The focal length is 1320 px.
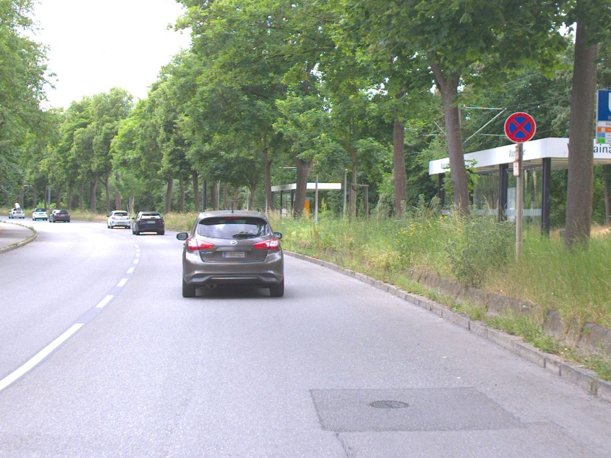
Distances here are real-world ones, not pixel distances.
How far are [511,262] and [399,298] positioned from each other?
4.63m

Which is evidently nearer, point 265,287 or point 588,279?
point 588,279

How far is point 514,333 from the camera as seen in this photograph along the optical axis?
1511 cm

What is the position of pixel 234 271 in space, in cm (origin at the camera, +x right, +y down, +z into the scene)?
(-117, 69, 2169)

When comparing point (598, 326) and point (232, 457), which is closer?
point (232, 457)

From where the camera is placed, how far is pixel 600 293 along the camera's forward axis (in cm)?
1338

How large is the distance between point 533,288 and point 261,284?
632 centimetres

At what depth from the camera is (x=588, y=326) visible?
13.2 meters

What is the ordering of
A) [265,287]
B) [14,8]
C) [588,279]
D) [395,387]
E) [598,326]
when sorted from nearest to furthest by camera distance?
[395,387] < [598,326] < [588,279] < [265,287] < [14,8]

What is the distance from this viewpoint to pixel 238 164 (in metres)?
73.3

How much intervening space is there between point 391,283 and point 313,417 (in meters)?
15.4

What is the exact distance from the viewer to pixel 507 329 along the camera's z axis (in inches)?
614

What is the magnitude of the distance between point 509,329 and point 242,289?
7752 mm

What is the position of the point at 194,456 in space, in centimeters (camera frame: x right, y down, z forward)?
(-71, 145, 844)

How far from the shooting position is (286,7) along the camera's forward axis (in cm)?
3383

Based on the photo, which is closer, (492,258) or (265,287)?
(492,258)

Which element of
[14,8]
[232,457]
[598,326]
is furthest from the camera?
[14,8]

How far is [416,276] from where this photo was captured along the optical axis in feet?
76.4

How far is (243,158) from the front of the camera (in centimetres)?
7176

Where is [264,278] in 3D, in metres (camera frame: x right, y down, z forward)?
(-0.67, 0.80, 21.71)

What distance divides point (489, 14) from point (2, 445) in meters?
9.92

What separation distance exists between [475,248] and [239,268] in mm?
3931

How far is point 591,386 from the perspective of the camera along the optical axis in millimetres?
11355
